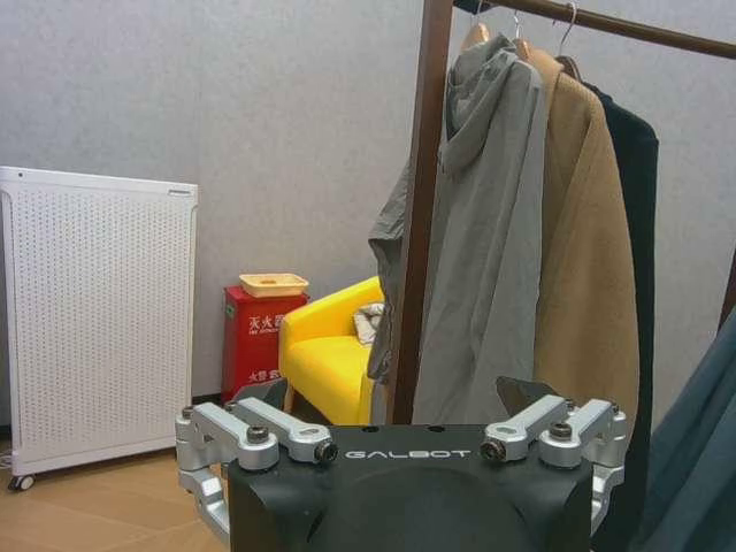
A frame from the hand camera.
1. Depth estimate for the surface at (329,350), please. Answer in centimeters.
That's 201.8cm.
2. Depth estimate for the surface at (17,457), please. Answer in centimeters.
That's 149.2cm.
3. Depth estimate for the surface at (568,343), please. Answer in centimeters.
That's 57.8cm.
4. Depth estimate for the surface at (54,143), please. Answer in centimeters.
That's 168.9cm.
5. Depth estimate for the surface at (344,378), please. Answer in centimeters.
That's 177.5cm.
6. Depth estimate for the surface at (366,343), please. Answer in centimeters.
That's 210.7cm.
